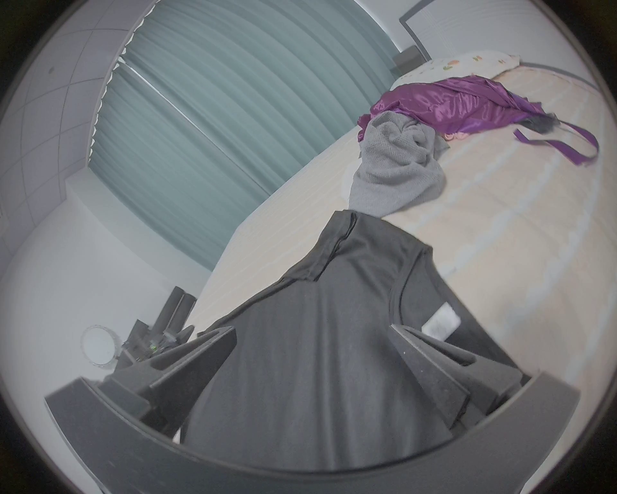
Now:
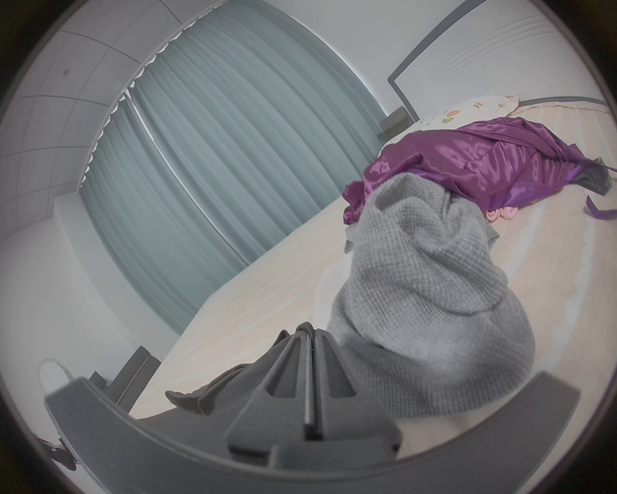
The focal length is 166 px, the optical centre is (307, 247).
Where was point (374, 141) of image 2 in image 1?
[387, 75]
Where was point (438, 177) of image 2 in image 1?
[407, 113]
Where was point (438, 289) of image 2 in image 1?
[395, 153]
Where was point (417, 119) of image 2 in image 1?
[429, 58]
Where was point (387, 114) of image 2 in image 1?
[400, 50]
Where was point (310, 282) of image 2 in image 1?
[335, 183]
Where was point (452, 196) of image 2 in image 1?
[417, 122]
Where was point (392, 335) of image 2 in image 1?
[378, 170]
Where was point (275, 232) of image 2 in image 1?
[291, 162]
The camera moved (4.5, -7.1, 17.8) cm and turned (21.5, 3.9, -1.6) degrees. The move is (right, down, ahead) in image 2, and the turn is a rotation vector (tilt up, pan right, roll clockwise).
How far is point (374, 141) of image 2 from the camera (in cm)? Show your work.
Match in image 1: (387, 75)
Lens distortion: too large to triangulate
Estimated depth ≈ 118.8 cm
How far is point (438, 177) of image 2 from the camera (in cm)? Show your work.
Match in image 1: (407, 113)
Lens distortion: too large to triangulate
Estimated depth ≈ 12.0 cm
